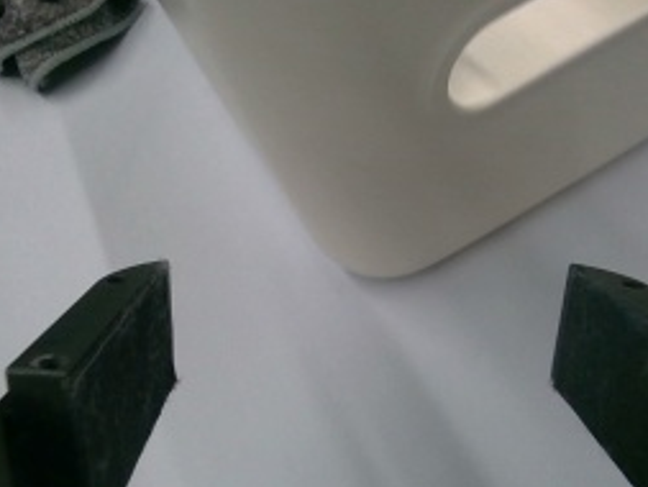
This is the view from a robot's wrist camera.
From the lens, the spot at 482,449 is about 18.3 cm away.
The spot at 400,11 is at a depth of 12.0 cm.
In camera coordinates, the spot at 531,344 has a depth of 19.8 cm.
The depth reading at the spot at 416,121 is 14.8 cm.
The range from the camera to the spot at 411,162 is 16.2 cm.
